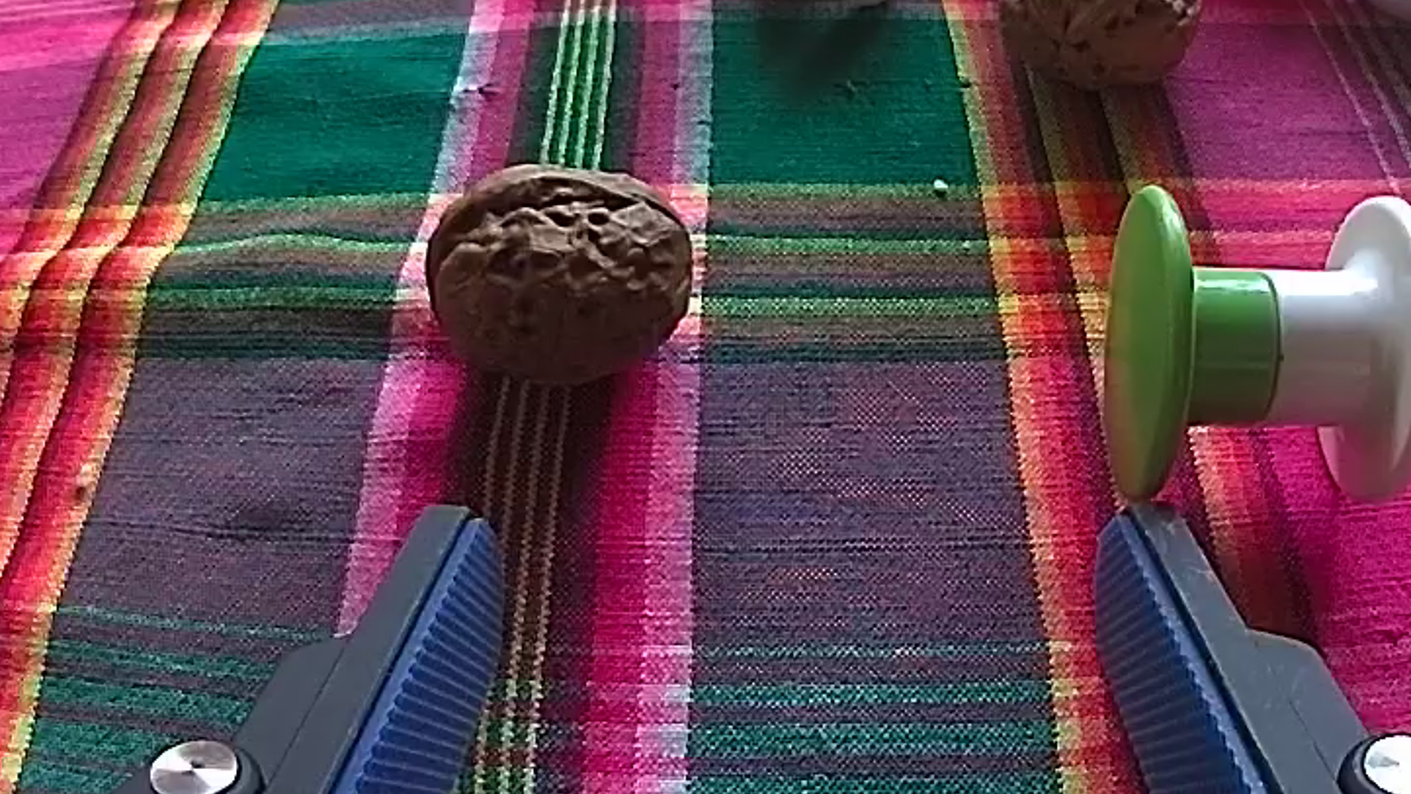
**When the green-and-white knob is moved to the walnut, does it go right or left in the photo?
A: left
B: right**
A

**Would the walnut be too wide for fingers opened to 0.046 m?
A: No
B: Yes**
A

